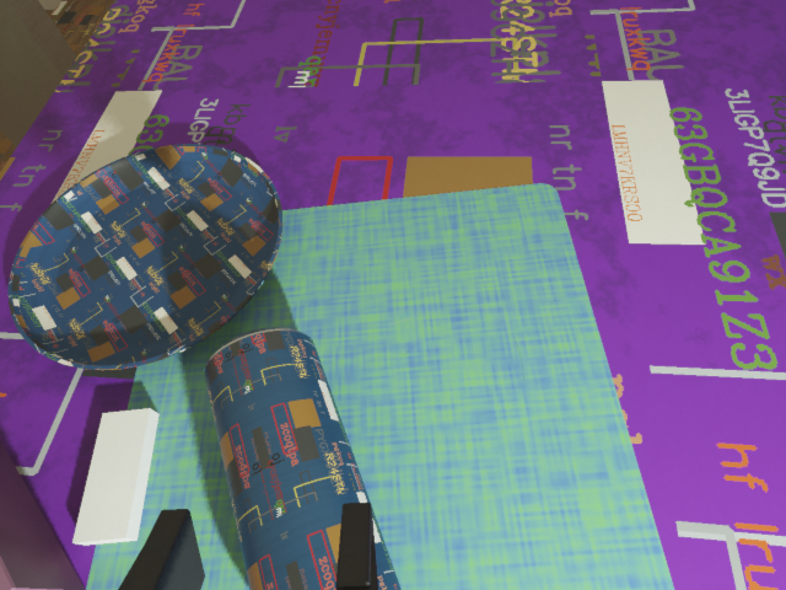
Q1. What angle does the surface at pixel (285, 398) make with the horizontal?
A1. 22 deg.

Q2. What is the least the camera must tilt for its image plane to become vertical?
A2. 58 deg.

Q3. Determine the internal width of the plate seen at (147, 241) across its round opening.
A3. 16.4 cm.

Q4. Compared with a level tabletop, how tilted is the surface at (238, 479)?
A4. 41 deg.

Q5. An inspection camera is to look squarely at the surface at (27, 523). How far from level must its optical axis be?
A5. 0 deg.

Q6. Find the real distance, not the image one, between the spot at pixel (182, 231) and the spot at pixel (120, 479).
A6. 15.6 cm.

